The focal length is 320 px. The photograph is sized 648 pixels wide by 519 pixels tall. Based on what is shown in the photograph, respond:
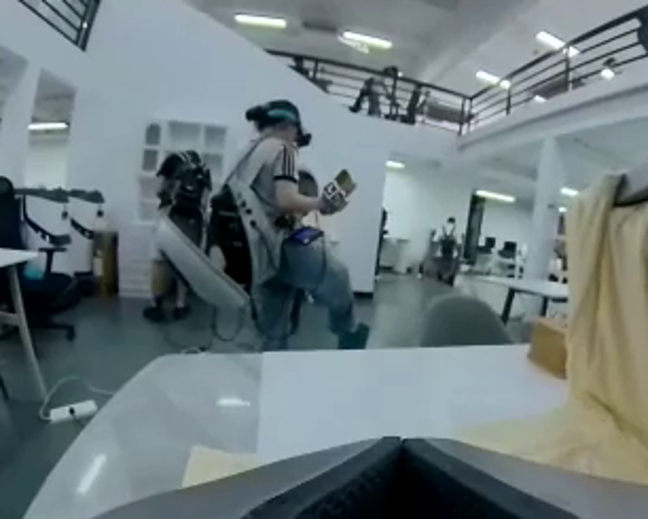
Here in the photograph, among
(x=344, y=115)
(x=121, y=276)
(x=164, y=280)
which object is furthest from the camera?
(x=344, y=115)

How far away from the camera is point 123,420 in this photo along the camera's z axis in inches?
14.70

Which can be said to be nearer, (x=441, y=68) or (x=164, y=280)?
(x=164, y=280)

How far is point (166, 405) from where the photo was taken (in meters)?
0.419

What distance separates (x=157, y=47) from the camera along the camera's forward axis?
11.134 ft

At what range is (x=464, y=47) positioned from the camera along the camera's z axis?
5.699 m

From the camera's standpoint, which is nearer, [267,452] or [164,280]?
[267,452]

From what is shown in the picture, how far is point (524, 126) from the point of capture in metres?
3.622

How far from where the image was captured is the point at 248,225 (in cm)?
123.2

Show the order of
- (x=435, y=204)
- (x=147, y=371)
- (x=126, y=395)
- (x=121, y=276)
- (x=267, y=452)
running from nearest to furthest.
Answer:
(x=267, y=452) < (x=126, y=395) < (x=147, y=371) < (x=121, y=276) < (x=435, y=204)

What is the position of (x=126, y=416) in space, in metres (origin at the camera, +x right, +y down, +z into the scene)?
(-0.272, 0.200, 0.383)

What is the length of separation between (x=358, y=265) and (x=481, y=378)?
3548 mm

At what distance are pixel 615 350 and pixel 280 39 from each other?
941.0 centimetres

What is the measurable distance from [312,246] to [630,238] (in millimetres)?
1185

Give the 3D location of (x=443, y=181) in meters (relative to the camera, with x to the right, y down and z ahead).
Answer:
(2.528, -1.737, 6.504)

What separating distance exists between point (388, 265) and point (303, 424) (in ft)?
20.808

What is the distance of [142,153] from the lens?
3.470 meters

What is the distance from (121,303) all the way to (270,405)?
3.269 meters

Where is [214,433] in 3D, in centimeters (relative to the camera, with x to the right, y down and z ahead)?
(-14.4, 21.3, 37.2)

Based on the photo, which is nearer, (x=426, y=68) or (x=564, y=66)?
(x=564, y=66)

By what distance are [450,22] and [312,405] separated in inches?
334.32

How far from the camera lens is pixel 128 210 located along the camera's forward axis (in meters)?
3.514

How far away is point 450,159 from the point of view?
560.9cm
